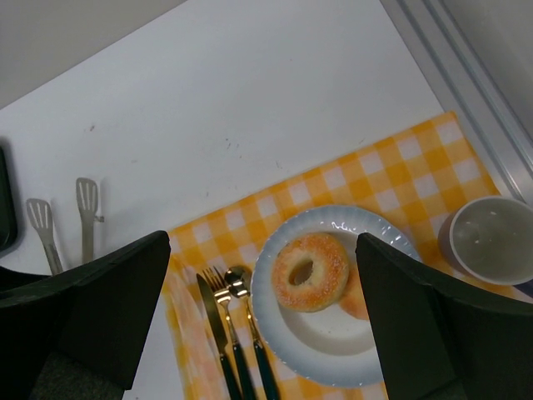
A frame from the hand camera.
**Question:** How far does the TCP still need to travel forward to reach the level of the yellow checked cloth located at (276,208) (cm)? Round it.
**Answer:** 19

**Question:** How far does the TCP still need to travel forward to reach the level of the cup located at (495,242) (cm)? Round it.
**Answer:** 12

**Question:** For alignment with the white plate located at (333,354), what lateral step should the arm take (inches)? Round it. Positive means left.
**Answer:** -3

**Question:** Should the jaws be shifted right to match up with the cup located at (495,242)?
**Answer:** Yep

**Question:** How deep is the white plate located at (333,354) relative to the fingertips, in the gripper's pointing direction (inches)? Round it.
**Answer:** 1

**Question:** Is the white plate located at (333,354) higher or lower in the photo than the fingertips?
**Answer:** Lower

